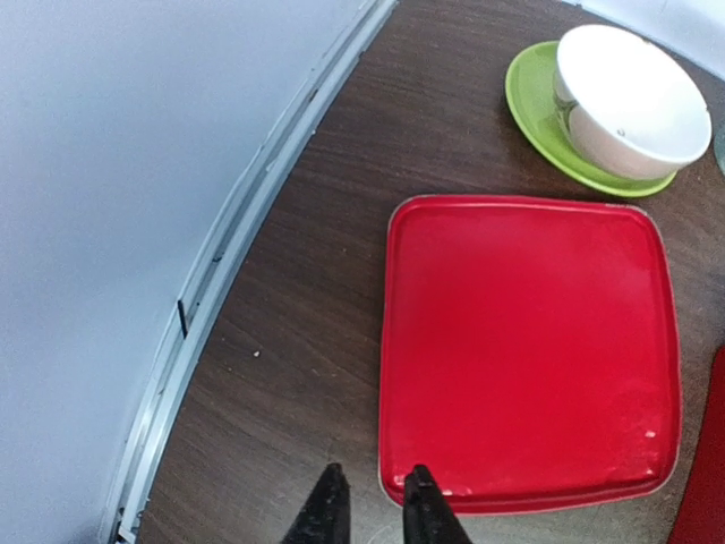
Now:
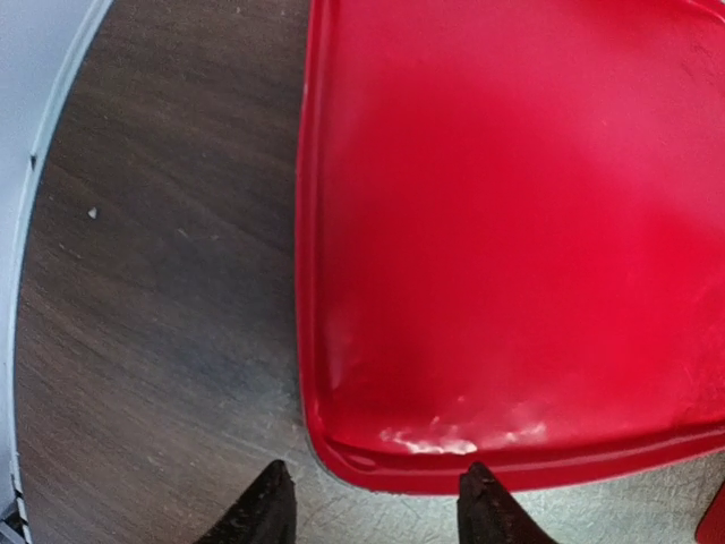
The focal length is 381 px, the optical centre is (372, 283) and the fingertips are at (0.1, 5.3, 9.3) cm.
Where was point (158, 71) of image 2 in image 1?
[298, 279]
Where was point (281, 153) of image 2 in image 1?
[372, 336]
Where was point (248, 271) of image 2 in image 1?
[352, 395]
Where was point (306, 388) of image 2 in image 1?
[381, 454]
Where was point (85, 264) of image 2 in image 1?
[247, 381]
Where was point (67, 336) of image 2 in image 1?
[225, 422]
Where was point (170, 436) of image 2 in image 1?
[289, 486]
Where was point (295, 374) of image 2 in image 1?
[377, 449]
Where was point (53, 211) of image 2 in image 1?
[225, 348]
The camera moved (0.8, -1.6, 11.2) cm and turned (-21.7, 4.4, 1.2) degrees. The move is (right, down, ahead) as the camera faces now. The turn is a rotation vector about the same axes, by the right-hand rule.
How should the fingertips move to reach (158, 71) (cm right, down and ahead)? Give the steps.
In image 1: (298, 279)
Lens distortion: too large to triangulate
Depth ≈ 10.2 cm
Right of the camera ≈ -7.3 cm
Down from the camera ≈ -7.2 cm
From the fingertips = (right, down, depth) − fingertips = (-7.3, -7.2, 10.2) − (0.1, 5.3, 9.3) = (-7.4, -12.5, 0.9) cm
Is that point where the fingertips would close? no
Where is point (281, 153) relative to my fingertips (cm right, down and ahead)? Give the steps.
In image 1: (372, 336)
Lens distortion: small
Corrected for the turn = (372, 336) rotated by (21.7, -4.4, -1.2) degrees = (342, 190)
Shift in x = 342 − 281 = 61 px
Pixels from centre = 342 − 372 = -30 px
Depth = (focal length × move right − pixels from centre × move ahead) / shift = (381 × 0.8 − (-30) × 11.2) / 61 = (304.8 − (-336)) / 61 = 640.8 / 61 = 10.5 cm
Right of the camera ≈ -2.6 cm
Down from the camera ≈ -3.8 cm
From the fingertips = (right, down, depth) − fingertips = (-2.6, -3.8, 10.5) − (0.1, 5.3, 9.3) = (-2.7, -9.1, 1.2) cm
Is that point where the fingertips would close? no
